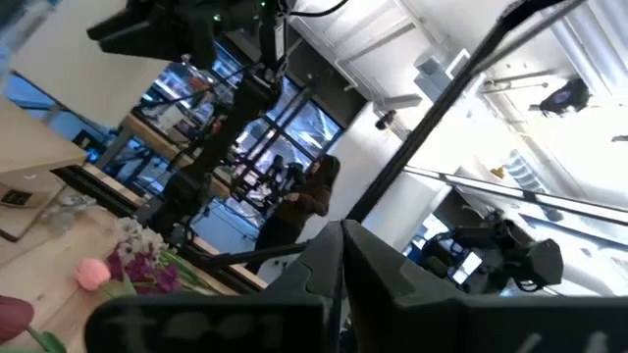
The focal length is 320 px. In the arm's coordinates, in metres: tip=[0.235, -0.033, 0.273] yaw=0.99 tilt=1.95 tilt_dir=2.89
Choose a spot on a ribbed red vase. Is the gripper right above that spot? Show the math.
Ribbed red vase: at (23, 318)
Where the gripper would land: below the picture
Error right in the picture ≈ -0.177 m
Error up in the picture ≈ 0.206 m
Picture right, in the arm's axes = (cos(yaw), sin(yaw)) = (cos(0.99), sin(0.99)) = (0.549, 0.836)
Picture up, in the arm's axes = (-sin(yaw), cos(yaw)) = (-0.836, 0.549)
Move = error right * picture right + error up * picture up = -0.177 * (0.549, 0.836) + 0.206 * (-0.836, 0.549) = (-0.269, -0.035) m
Target = tip + move = (0.235, -0.033) + (-0.269, -0.035) = (-0.034, -0.068) m
Length of the move = sqrt((-0.269)^2 + (-0.035)^2) = 0.271 m
Lined up (within 0.02 m)? 0.271 >= 0.02, so no
